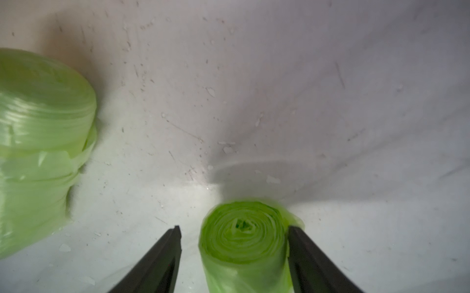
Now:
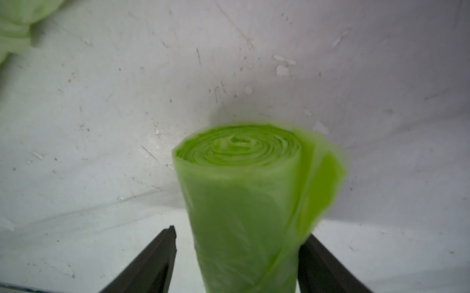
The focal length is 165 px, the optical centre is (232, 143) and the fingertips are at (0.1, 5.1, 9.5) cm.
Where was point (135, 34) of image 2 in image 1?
[131, 153]
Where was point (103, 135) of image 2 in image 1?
[131, 214]
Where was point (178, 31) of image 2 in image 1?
[155, 144]
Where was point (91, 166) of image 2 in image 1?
[129, 235]
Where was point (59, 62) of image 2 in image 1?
[96, 178]
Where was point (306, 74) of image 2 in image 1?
[246, 148]
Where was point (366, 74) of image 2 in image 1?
[290, 136]
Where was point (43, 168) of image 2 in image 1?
[102, 241]
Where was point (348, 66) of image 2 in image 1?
[274, 135]
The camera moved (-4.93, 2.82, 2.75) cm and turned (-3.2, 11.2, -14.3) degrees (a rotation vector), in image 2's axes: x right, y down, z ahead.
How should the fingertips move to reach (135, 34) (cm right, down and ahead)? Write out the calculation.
Same point in image 1: (131, 153)
Lens distortion: small, but non-square pixels can throw off triangulation
Depth ≈ 7.9 cm
Right of the camera ≈ -4.7 cm
Down from the camera ≈ -4.9 cm
From the fingertips = (right, down, depth) − fingertips = (-4.7, -4.9, 7.9) − (0.1, 5.1, 9.5) = (-4.8, -10.0, -1.6) cm
Would closing now pinch that exact spot? no
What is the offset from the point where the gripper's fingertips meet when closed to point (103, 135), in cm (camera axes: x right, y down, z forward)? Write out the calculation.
Same point in image 1: (131, 214)
Lens distortion: small, but non-square pixels can throw off triangulation
Depth ≈ 9.8 cm
Right of the camera = (x − centre x) × depth / focal length = (103 − 232) × 9.8 / 165 = -7.7 cm
Down from the camera = (y − centre y) × depth / focal length = (135 − 143) × 9.8 / 165 = -0.5 cm
From the fingertips = (right, down, depth) − fingertips = (-7.7, -0.5, 9.8) − (0.1, 5.1, 9.5) = (-7.8, -5.6, 0.3) cm
Would closing now pinch that exact spot? no
